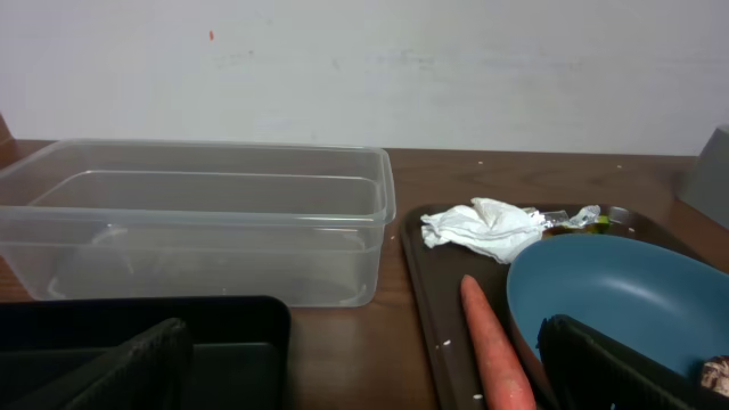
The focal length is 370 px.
Q: Say how far the tool tip is from the carrot. (in mm)
A: It measures 179 millimeters.
